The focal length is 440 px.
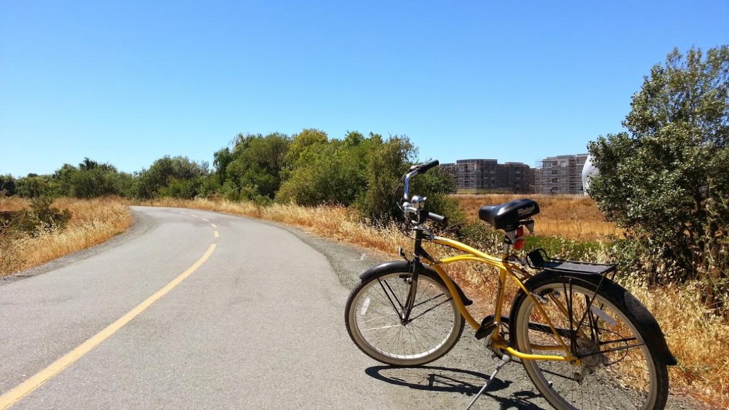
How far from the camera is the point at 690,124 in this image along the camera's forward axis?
8633mm

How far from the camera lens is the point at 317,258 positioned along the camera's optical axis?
9.73 metres

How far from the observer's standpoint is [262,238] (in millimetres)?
14062

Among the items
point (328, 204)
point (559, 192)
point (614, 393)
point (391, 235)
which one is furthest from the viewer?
point (559, 192)

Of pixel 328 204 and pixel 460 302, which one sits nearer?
pixel 460 302

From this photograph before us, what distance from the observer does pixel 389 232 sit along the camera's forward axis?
11922 mm

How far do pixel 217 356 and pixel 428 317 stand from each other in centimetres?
191

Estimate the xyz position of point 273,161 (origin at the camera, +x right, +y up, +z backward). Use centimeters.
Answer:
(-896, 431, -4347)

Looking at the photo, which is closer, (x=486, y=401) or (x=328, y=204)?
(x=486, y=401)

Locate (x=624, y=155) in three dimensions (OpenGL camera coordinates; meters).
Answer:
(5.67, 1.09, -9.59)

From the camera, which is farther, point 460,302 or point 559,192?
point 559,192

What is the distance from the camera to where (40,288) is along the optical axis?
6941 millimetres

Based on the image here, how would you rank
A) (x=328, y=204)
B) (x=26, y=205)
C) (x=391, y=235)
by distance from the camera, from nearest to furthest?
1. (x=391, y=235)
2. (x=328, y=204)
3. (x=26, y=205)

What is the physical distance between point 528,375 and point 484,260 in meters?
0.96

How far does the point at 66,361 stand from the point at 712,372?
16.7 ft

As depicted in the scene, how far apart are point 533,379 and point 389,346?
3.94 feet

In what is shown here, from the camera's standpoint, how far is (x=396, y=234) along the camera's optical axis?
11.3 metres

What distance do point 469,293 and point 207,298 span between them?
3573mm

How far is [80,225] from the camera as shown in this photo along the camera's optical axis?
17.6 m

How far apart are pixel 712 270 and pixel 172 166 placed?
6800cm

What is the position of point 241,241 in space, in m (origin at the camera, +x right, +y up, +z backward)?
(-3.69, -1.08, -13.23)

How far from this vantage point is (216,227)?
18594mm

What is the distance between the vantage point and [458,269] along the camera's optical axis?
660 cm
